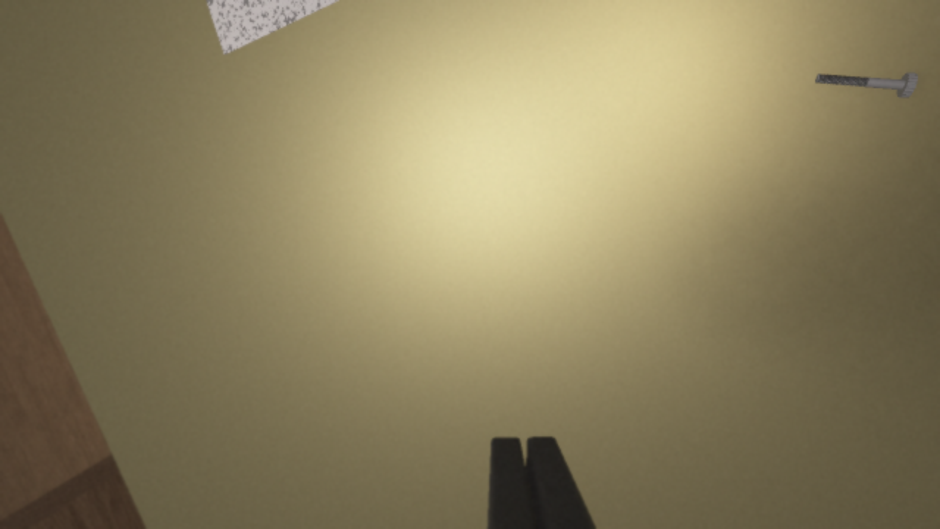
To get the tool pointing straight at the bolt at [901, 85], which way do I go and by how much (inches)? 4.8 inches to the right, 3.1 inches up
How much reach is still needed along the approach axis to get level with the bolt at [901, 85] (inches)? 3.3 inches
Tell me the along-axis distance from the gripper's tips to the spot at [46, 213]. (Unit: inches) 9.5 inches
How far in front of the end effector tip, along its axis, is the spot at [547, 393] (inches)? 5.3 inches
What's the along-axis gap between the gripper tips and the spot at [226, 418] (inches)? 8.1 inches
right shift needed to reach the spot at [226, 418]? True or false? false
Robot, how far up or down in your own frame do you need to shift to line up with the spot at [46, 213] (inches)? 0.9 inches up
